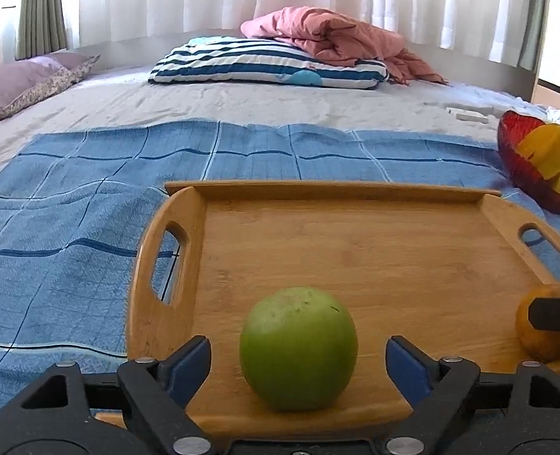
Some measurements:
Pixel (373, 127) lies at roughly 648 mm from the camera.
Checking pixel (18, 120) against pixel (103, 289), the farther from the camera turns out to be pixel (18, 120).
Between pixel (426, 324) and pixel (271, 159), the one more in the foreground is pixel (426, 324).
